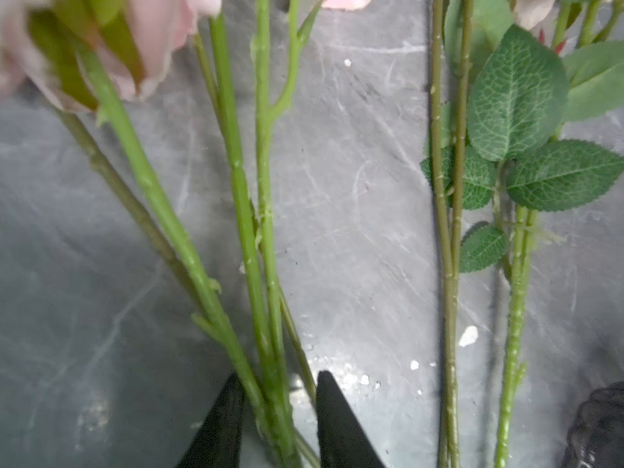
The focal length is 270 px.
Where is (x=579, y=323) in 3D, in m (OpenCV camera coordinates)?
(0.163, 0.051, 0.184)

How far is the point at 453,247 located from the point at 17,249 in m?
0.170

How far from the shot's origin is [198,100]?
0.093m

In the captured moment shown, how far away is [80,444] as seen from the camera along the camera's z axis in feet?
0.246

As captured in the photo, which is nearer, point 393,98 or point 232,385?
point 232,385

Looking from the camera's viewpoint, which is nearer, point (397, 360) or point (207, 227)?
point (207, 227)

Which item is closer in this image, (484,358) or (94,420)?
(94,420)

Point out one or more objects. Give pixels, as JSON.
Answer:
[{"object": "flowers", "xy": [265, 241]}]

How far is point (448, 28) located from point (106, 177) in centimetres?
16.6

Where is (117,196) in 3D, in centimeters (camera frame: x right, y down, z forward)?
(-6.4, -1.2, 8.2)

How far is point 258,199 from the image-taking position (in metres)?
0.101

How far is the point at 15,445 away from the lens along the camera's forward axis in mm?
68

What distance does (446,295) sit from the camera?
13.5 cm

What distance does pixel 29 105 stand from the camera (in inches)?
2.85

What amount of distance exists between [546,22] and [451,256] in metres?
0.128

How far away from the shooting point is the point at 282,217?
105 mm

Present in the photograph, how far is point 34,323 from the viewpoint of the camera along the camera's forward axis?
71 mm

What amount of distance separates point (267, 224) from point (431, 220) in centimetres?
8.5
